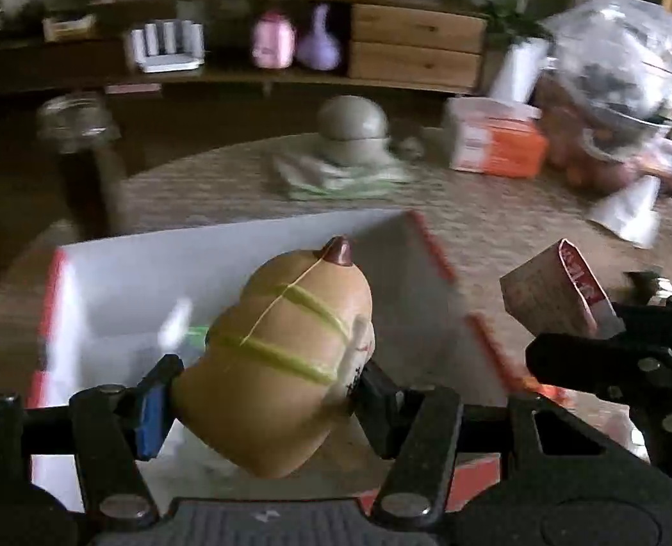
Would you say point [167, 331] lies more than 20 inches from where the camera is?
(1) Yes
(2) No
2
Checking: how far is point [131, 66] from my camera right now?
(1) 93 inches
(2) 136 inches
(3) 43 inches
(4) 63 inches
4
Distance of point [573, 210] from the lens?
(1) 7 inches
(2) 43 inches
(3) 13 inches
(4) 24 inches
4
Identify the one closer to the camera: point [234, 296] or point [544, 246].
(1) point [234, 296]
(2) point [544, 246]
1
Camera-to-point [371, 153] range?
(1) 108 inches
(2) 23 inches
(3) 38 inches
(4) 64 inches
2
